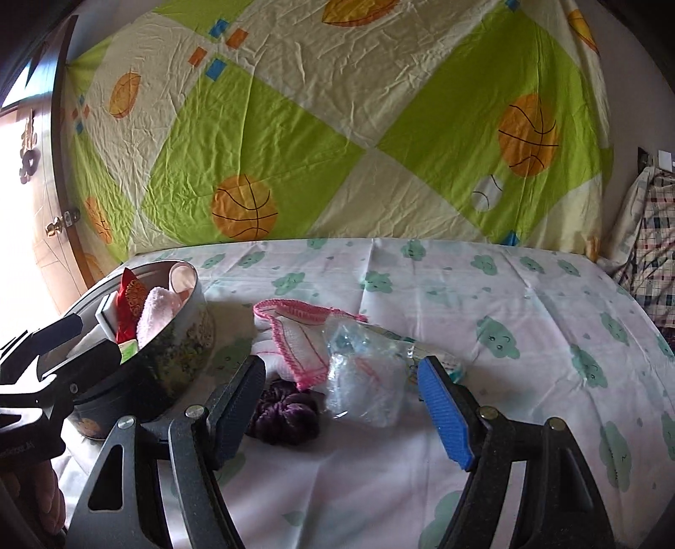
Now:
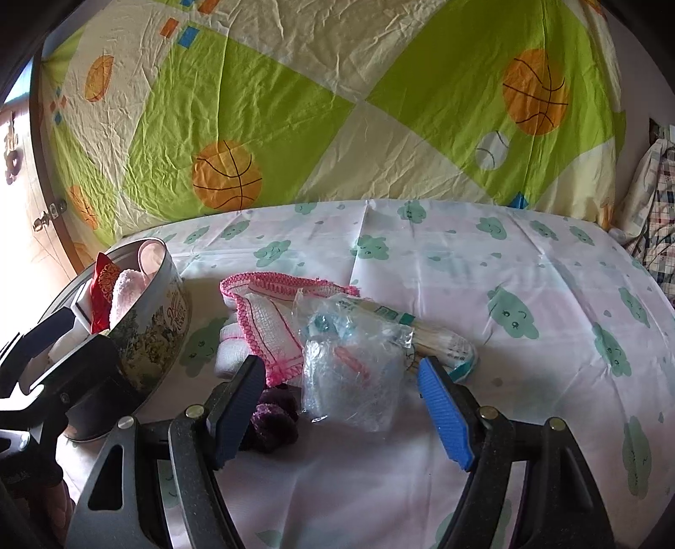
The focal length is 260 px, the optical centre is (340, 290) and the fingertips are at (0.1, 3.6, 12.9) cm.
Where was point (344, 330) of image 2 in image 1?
[360, 346]
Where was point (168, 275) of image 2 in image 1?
[200, 296]
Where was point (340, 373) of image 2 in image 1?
[359, 376]
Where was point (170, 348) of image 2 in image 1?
[199, 360]
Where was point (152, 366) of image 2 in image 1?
[183, 374]
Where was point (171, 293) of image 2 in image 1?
[202, 312]
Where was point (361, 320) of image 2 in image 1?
[374, 338]
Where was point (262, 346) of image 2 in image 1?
[293, 358]
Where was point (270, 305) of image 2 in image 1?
[297, 326]
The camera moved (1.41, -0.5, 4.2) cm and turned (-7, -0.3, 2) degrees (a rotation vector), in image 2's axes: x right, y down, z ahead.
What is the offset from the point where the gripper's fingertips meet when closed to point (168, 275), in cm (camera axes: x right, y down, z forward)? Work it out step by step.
Same point in image 1: (200, 296)
Lens distortion: too large to triangulate
Estimated depth ≈ 20.6 cm
Right of the camera ≈ -16.2 cm
Down from the camera ≈ -1.4 cm
From the fingertips = (right, down, depth) - fingertips = (-16.2, -1.4, 20.6) - (0.1, 3.6, 12.9) = (-16.3, -5.0, 7.7) cm
Between the fingers? no
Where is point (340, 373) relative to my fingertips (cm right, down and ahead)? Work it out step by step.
Same point in image 1: (359, 376)
Lens distortion: small
Corrected for the turn = (359, 376) rotated by (7, 0.3, -2) degrees = (362, 341)
Shift in y = 341 - 373 = -32 px
Pixels from centre = 341 - 290 = 51 px
Depth = (focal length * move down - pixels from centre * move ahead) / shift = (260 * (-0.5) - 51 * 4.2) / (-32) = (-130 - 214.2) / (-32) = -344.2 / (-32) = 10.8 cm
Right of the camera = (x - centre x) * depth / focal length = (340 - 340) * 10.8 / 260 = 0.0 cm
Down from the camera = (y - centre y) * depth / focal length = (373 - 290) * 10.8 / 260 = 3.4 cm
From the fingertips = (right, down, depth) - fingertips = (0.0, 3.4, 10.8) - (0.1, 3.6, 12.9) = (-0.1, -0.2, -2.1) cm
Between the fingers? yes
